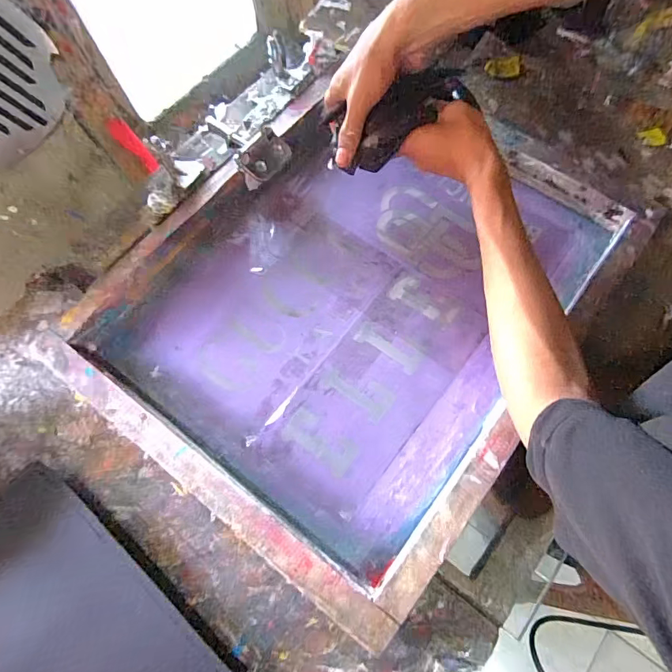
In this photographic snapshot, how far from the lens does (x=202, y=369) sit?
49.9 cm

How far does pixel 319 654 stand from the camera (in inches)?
15.17

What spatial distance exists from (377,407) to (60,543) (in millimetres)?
348

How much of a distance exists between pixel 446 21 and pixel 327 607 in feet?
1.668

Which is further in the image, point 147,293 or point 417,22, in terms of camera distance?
point 147,293

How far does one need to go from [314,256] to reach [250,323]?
11.4 cm

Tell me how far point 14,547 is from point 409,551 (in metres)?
0.386

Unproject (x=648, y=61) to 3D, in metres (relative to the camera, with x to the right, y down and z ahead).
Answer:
(0.455, -0.399, 0.608)

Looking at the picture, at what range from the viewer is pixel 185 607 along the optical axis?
1.327 ft

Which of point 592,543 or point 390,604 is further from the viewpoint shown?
point 390,604

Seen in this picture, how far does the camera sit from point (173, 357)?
505mm

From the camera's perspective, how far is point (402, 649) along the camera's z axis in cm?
37.7

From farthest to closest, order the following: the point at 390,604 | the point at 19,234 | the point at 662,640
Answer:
the point at 19,234
the point at 390,604
the point at 662,640

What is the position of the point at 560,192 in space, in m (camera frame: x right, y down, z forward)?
(0.284, -0.180, 0.529)

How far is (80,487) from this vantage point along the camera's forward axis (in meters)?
0.456

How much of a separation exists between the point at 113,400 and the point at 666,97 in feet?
2.666

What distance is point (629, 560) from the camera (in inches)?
8.68

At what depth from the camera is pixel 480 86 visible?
2.068 ft

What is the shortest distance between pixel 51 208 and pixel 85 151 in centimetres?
8.6

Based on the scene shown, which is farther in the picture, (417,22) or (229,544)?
(229,544)

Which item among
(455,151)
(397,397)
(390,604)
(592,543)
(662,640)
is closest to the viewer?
(662,640)

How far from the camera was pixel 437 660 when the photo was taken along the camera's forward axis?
37.0 cm

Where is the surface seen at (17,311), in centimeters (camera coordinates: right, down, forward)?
(-37.5, -2.8, 54.2)
